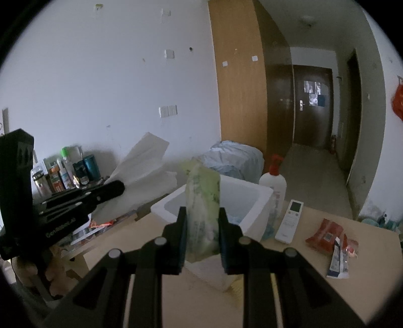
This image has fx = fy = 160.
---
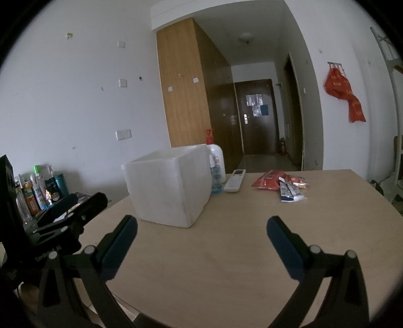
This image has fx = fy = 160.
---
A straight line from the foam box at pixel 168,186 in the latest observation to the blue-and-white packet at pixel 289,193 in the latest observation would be thirty-two centimetres long.
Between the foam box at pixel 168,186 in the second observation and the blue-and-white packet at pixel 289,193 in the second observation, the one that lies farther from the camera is the blue-and-white packet.
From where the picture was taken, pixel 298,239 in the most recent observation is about seven centimetres away.
